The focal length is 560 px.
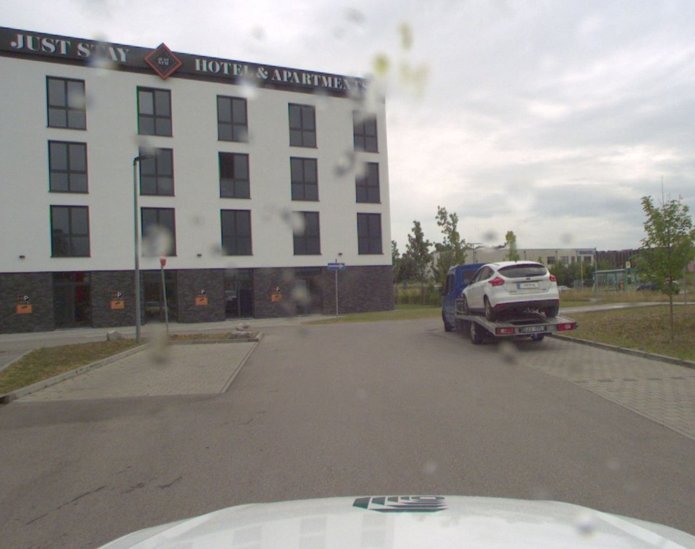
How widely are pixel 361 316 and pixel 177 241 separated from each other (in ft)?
34.7

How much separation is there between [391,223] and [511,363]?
25.4 m

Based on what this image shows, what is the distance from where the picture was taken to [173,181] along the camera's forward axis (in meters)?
31.0

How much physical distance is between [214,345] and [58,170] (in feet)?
57.3

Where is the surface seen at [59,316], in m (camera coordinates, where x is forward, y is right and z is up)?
(28.99, -14.15, -2.09)

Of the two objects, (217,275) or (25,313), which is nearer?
(25,313)

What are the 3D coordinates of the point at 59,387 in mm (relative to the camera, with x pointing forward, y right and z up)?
(9937, -4845, -1905)

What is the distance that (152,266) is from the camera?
3027 centimetres

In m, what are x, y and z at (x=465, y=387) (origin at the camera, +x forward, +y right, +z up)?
(8.44, 1.83, -1.71)

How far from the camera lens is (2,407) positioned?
8.25 m

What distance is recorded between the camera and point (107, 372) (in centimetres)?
1184

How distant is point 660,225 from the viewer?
52.0 feet

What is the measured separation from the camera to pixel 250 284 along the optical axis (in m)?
32.6

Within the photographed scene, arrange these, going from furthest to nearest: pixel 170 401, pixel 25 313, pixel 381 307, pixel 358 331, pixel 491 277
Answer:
pixel 381 307 > pixel 25 313 > pixel 358 331 > pixel 491 277 > pixel 170 401

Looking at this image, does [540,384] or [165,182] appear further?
[165,182]

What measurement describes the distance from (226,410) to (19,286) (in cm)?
2500

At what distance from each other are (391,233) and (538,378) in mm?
27312

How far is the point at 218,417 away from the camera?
23.1ft

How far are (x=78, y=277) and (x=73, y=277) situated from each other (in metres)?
0.20

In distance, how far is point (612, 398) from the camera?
283 inches

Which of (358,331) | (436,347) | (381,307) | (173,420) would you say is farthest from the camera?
(381,307)

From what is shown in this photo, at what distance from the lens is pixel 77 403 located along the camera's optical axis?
27.4ft

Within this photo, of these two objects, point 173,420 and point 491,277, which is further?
point 491,277
